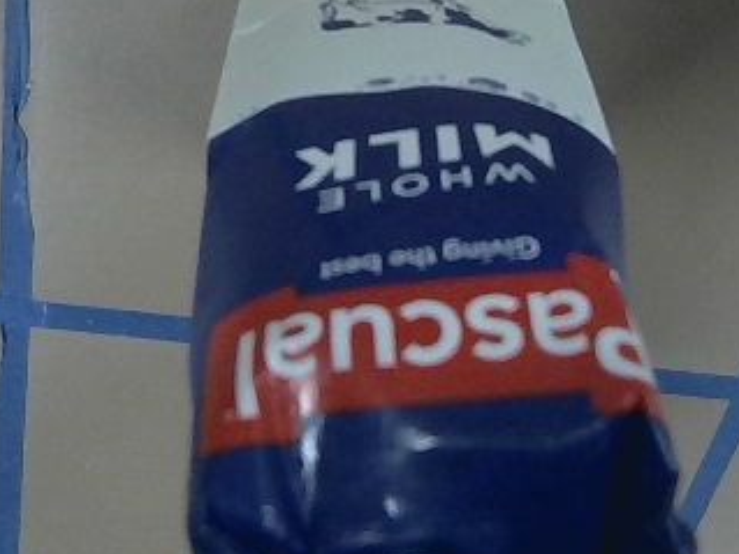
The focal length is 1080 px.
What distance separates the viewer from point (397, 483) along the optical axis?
122mm

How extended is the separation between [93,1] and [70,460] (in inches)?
6.38

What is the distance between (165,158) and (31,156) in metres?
0.037

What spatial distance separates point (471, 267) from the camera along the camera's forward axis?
137mm

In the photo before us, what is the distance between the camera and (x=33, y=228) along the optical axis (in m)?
0.307

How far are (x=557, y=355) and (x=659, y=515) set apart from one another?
0.021m

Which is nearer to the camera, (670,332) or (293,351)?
(293,351)

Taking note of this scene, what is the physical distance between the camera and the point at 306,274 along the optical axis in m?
0.138

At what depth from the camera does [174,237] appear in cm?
31.2

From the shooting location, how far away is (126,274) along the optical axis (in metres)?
0.318

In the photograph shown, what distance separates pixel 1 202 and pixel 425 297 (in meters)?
0.203

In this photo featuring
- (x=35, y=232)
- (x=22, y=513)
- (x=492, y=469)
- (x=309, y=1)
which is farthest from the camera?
(x=22, y=513)

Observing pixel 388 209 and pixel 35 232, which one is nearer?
pixel 388 209

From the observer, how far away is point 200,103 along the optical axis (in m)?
0.287

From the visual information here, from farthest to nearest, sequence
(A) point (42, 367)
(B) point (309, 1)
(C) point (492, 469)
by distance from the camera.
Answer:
(A) point (42, 367)
(B) point (309, 1)
(C) point (492, 469)

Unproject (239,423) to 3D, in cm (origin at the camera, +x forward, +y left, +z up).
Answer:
(12.5, 1.5, -1.7)

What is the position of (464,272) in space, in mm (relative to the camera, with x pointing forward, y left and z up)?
(136, -12, 1)

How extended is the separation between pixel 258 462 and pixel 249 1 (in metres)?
0.132

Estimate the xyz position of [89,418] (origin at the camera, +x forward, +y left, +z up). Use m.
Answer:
(0.350, 0.090, -0.045)

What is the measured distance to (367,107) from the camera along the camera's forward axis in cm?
17.0

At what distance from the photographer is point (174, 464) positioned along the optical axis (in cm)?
36.4

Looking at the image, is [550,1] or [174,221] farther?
[174,221]
